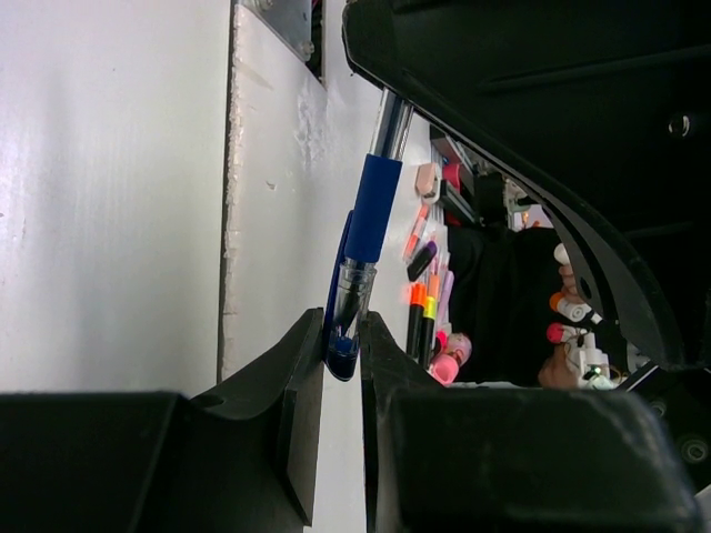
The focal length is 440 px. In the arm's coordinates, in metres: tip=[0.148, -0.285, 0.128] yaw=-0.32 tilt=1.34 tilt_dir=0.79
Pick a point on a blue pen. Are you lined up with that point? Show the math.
Blue pen: pixel (353, 269)
Where the gripper would land if lowered straight down: (340, 321)
Error right in the image: about -0.024 m (measured parallel to the ground, though from here the point appears right of the landing spot)
Error up in the image: about 0.012 m
Image right, in the arm's axes = (cos(yaw), sin(yaw)) = (cos(-0.32), sin(-0.32)) = (0.949, -0.315)
Image up, in the arm's axes = (-sin(yaw), cos(yaw)) = (0.315, 0.949)
Move = error right * image right + error up * image up = -0.024 * (0.949, -0.315) + 0.012 * (0.315, 0.949) = (-0.019, 0.019) m
New position = tip + move = (0.148, -0.285) + (-0.019, 0.019) = (0.129, -0.266) m
Distance to move = sqrt((-0.019)^2 + 0.019^2) = 0.027 m
Lined up (within 0.02 m)? 0.027 >= 0.02, so no
